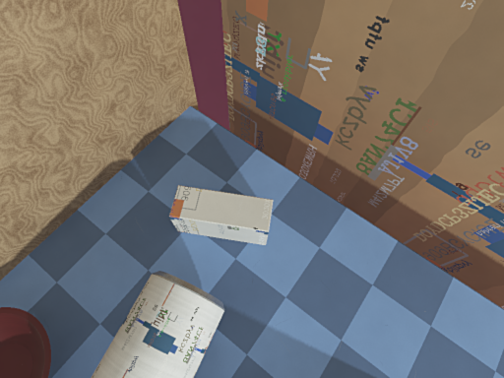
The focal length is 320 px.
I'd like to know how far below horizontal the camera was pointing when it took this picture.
64 deg.
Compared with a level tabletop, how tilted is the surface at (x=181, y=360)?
45 deg.
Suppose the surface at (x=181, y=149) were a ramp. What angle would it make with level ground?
0 deg.
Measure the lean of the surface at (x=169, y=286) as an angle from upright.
77 deg.
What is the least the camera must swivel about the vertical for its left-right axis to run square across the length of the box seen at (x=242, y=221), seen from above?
84 deg.
